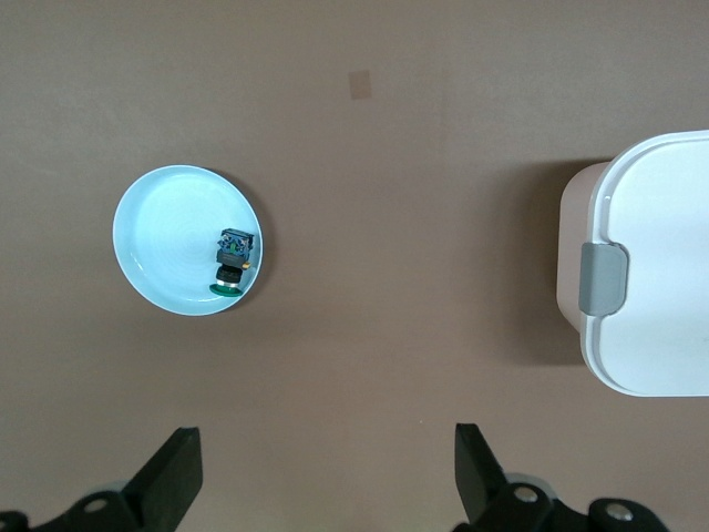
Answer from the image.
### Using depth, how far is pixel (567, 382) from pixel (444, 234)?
roughly 26 cm

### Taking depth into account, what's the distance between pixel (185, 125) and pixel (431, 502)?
roughly 60 cm

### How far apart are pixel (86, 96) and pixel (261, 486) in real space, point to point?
roughly 56 cm

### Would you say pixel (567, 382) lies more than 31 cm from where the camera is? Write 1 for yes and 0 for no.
1

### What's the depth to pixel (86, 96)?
roughly 50 cm

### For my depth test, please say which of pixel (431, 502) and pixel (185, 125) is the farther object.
pixel (431, 502)

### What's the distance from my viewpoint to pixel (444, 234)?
roughly 52 cm

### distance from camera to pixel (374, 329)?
roughly 55 cm

